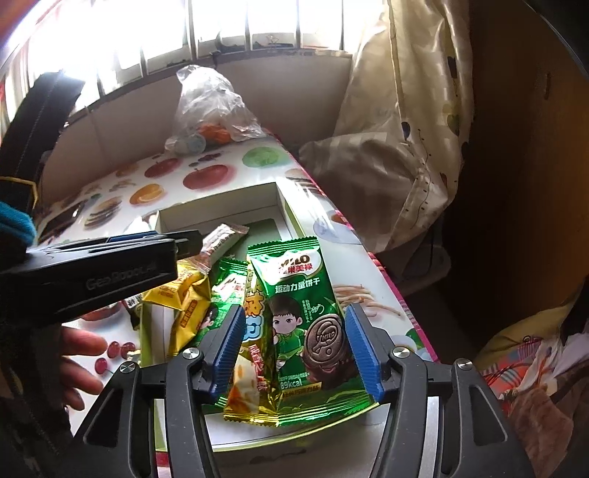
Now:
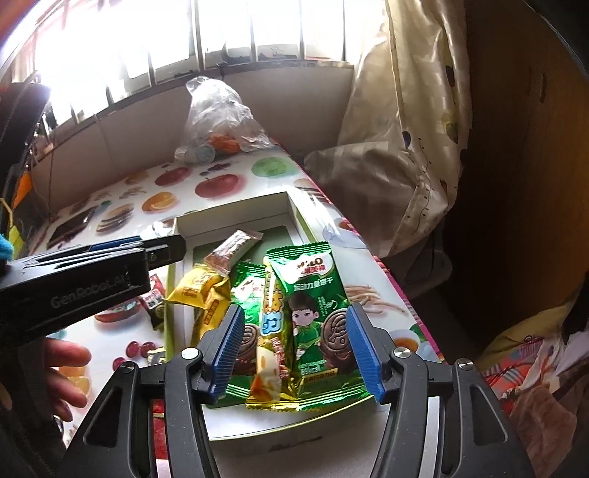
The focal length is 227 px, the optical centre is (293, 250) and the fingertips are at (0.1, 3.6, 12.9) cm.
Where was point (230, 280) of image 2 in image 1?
[210, 278]
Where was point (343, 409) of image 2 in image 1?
[327, 428]
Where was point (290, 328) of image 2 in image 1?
[270, 335]
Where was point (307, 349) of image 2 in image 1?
[287, 360]
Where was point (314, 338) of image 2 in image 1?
[296, 348]
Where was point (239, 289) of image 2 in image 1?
[220, 288]
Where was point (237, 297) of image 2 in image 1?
[219, 297]
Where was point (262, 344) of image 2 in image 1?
[240, 351]
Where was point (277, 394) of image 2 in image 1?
[255, 407]
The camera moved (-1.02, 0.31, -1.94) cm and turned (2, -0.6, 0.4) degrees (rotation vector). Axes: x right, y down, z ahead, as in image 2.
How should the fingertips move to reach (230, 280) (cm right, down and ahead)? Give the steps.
Match in image 1: (210, 278)
Lens distortion: too large to triangulate
Estimated depth ~ 21.2 cm
Right of the camera ~ -6.1 cm
Down from the camera ~ 2.9 cm
Offset = (right, down, depth) - fingertips = (-6.1, 2.9, 21.2) - (0.1, 3.6, 12.9) = (-6.2, -0.7, 8.3) cm
Would the fingertips close on that exact spot? no
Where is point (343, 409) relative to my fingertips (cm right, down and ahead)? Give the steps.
Match in image 1: (327, 428)
Lens distortion: too large to triangulate
Estimated depth ~ 11.1 cm
Right of the camera ~ 3.0 cm
Down from the camera ~ 9.7 cm
Offset = (right, down, depth) - fingertips = (3.0, 9.7, 11.1) - (0.1, 3.6, 12.9) = (2.9, 6.1, -1.8) cm
Would the fingertips close on that exact spot? no
